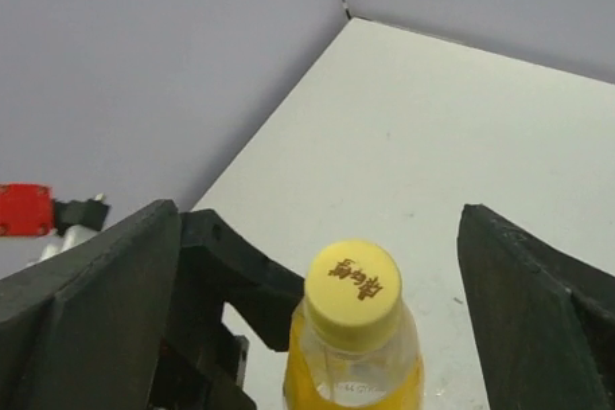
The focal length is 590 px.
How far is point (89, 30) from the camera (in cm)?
64.4
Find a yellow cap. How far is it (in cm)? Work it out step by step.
Position in the image: (354, 273)
Endpoints: (352, 241), (352, 351)
Span in the image = 351 - 241 = 110 px
Actual span ≈ 3.4 cm
Depth = focal length * actual span / span in the image = 590 * 3.4 / 110 = 18.2 cm
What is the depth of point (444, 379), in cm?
59.2
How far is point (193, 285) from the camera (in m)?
0.252
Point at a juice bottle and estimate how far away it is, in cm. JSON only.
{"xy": [354, 373], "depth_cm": 20.0}
